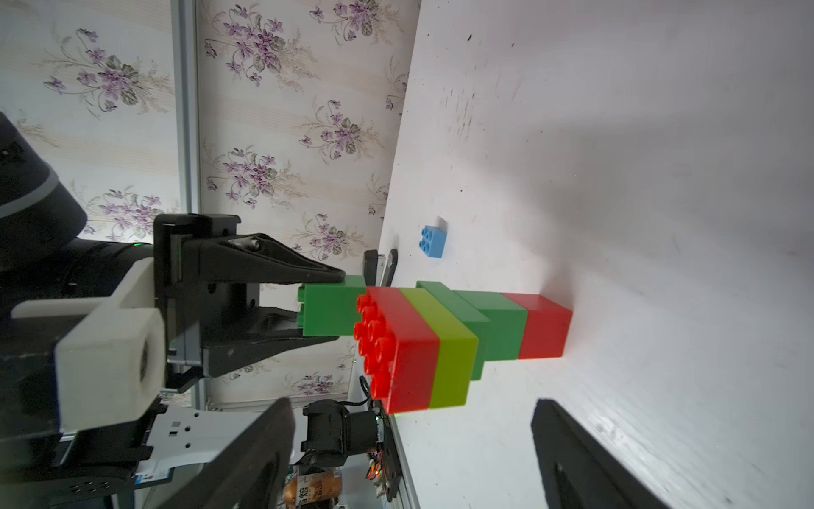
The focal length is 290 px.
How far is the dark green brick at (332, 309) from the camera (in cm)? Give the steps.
True size ≈ 3.0 cm
Edges: (332, 283), (332, 335)
Apparent size = 335 - 283 = 52 px
Depth = focal length · true size / apparent size = 290 · 3.0 / 52 = 16.7 cm
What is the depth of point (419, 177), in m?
0.465
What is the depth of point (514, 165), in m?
0.255
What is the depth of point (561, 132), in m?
0.210
